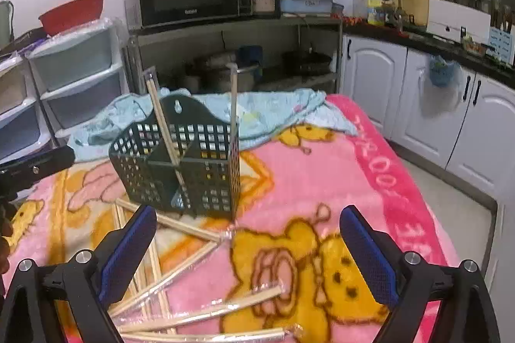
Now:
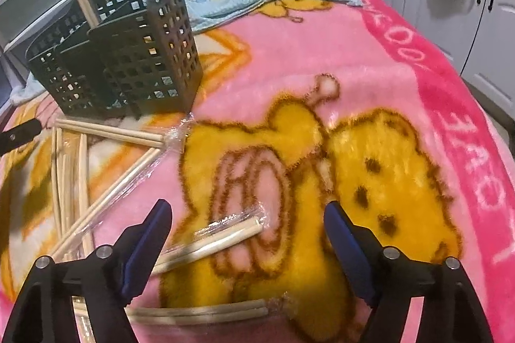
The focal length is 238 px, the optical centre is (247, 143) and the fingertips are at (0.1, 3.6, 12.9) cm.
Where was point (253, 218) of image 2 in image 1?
[276, 286]
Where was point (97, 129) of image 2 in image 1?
[164, 219]
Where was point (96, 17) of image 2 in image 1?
[170, 137]
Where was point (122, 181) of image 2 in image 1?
[190, 261]
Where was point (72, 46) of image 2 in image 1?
[156, 161]
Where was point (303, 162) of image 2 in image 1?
[305, 258]
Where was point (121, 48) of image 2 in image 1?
[199, 176]
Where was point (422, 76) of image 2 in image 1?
[388, 202]
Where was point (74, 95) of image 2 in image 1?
[146, 191]
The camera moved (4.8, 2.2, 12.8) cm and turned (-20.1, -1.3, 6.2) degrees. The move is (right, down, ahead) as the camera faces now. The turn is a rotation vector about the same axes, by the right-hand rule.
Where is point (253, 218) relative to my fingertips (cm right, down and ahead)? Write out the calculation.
Same point in image 1: (276, 286)
Lens distortion: too large to triangulate
Estimated depth: about 14.6 cm
Right of the camera: about 0.4 cm
Down from the camera: about 4.8 cm
From the fingertips = (right, down, depth) - fingertips = (0.4, 4.8, 14.6) - (0.1, 3.6, 12.9) = (0.3, 1.2, 1.7) cm
Would the fingertips close on that exact spot? maybe
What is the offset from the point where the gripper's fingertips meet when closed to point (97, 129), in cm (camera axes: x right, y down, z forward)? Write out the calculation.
Same point in image 1: (164, 219)
Lens distortion: too large to triangulate
Estimated depth: about 20.8 cm
Right of the camera: about -15.4 cm
Down from the camera: about -1.4 cm
From the fingertips = (right, down, depth) - fingertips = (-15.4, -1.4, 20.8) - (0.1, 3.6, 12.9) = (-15.5, -5.0, 7.9) cm
Would the fingertips close on that exact spot? no
